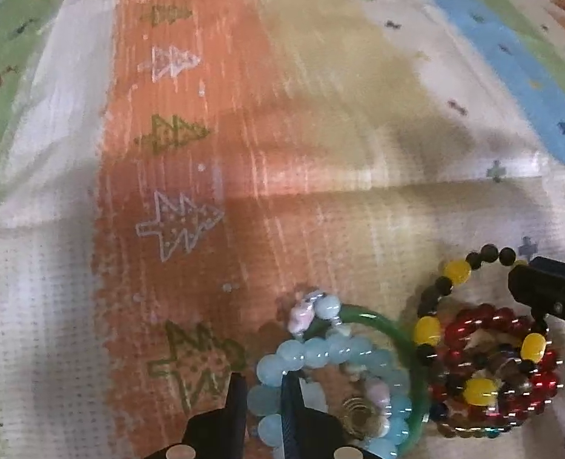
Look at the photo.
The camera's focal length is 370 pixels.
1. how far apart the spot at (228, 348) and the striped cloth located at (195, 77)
It's about 6.7 in.
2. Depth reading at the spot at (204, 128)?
Somewhere near 7.9 in.
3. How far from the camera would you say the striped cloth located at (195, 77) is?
8.8 in from the camera.
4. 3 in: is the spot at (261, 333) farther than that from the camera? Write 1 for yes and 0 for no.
1
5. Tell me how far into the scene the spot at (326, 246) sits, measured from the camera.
Approximately 6.8 in.
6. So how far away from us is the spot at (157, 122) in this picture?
The camera is 7.9 in from the spot at (157, 122).
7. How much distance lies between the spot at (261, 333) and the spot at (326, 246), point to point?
It comes to 2.0 in.
